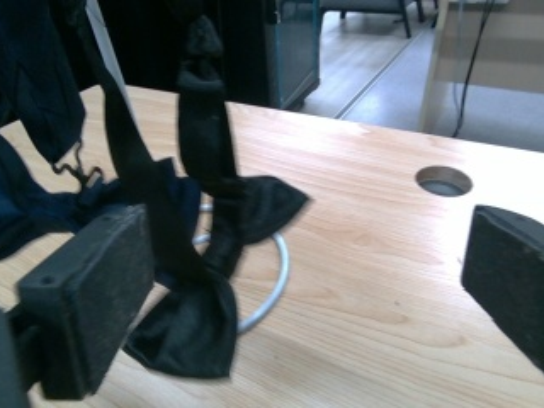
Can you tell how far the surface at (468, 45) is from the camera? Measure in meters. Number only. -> 1.214
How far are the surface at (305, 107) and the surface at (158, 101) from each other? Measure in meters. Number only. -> 1.498
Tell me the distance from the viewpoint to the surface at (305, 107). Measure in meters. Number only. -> 1.951
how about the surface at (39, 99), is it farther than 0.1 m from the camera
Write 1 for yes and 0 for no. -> 1
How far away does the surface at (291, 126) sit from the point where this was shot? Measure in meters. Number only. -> 0.443
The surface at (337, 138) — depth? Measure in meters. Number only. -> 0.414
